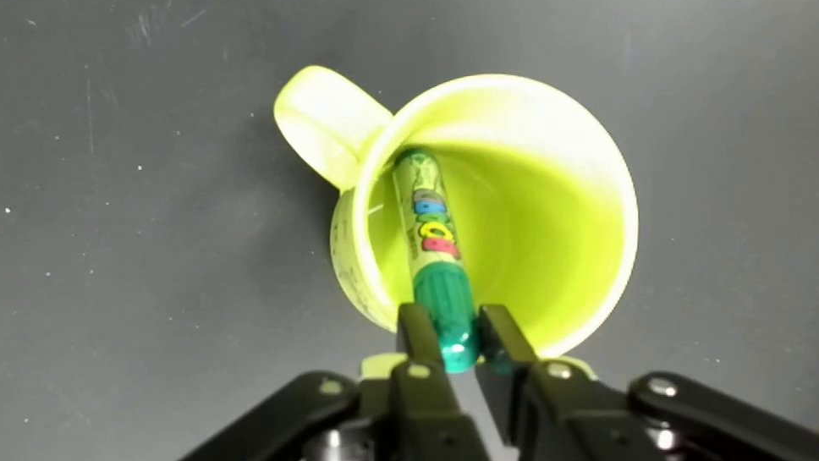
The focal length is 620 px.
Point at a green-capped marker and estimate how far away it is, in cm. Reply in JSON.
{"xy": [441, 282], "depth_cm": 18.0}
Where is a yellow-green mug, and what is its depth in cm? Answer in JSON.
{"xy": [531, 161], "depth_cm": 22.4}
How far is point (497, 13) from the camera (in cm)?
28.1
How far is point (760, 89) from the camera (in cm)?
29.5
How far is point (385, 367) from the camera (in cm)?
14.2
